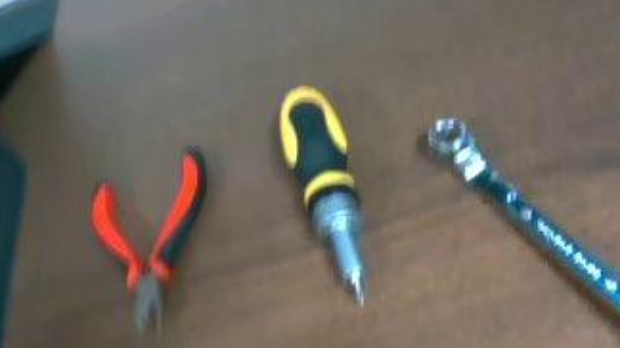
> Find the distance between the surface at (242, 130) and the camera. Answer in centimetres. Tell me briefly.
Its depth is about 36.3 cm.
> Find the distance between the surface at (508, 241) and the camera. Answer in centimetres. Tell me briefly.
Its depth is about 26.9 cm.
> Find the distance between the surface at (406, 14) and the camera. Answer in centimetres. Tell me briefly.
Its depth is about 38.3 cm.
